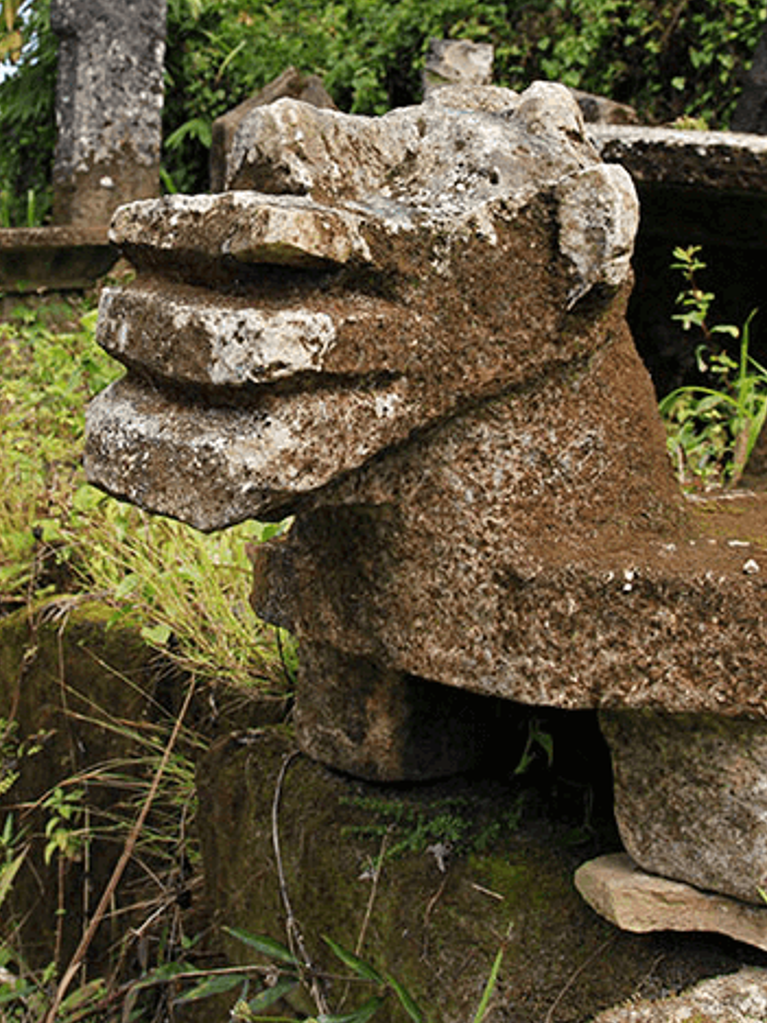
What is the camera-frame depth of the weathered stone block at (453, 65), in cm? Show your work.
Edge pixels: (423, 64), (492, 64)
True size across the line of sight ≈ 19.3 cm
Size in pixels = 492 - 423 = 69 px
Focal length ≈ 1470 px
Depth = focal length · true size / size in pixels = 1470 · 19.3 / 69 = 411.2 cm
